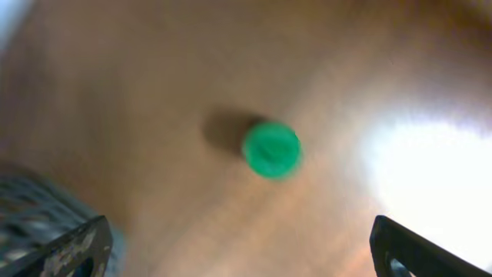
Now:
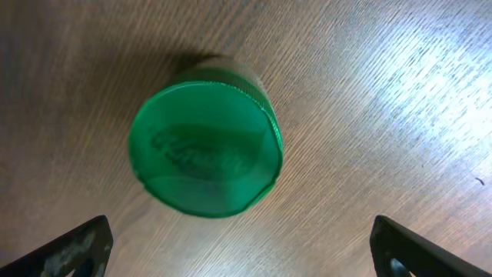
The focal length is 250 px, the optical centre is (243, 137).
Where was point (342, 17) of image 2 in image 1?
[330, 106]
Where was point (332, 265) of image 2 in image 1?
[326, 255]
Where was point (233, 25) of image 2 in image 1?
[280, 105]
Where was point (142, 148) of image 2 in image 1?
[250, 142]
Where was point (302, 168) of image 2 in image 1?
[309, 181]
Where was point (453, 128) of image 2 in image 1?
[390, 166]
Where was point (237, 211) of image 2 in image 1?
[280, 174]
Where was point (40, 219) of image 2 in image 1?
[155, 196]
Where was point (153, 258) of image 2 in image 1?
[212, 234]
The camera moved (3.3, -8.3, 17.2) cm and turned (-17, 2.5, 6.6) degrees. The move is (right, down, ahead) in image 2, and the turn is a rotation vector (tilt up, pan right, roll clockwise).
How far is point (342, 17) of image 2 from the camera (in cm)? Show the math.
In image 1: (330, 106)
Lens distortion: small
Corrected for the turn = (330, 106) rotated by (17, -2.5, -6.6) degrees = (316, 16)
Shift in x = 316 − 342 = -26 px
Pixels from centre = 316 − 243 = 73 px
Depth = (focal length × move right − pixels from centre × move ahead) ÷ shift = (250 × 3.3 − 73 × 17.2) ÷ (-26) = (825 − 1255.6) ÷ (-26) = -430.6 ÷ (-26) = 16.6 cm
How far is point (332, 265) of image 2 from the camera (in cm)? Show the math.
In image 1: (326, 255)
Lens distortion: small
Corrected for the turn = (326, 255) rotated by (17, -2.5, -6.6) degrees = (316, 164)
Shift in y = 164 − 265 = -101 px
Pixels from centre = 164 − 137 = 27 px
Depth = (focal length × move down − pixels from centre × move ahead) ÷ shift = (250 × (-8.3) − 27 × 17.2) ÷ (-101) = (-2075 − 464.4) ÷ (-101) = -2539.4 ÷ (-101) = 25.1 cm
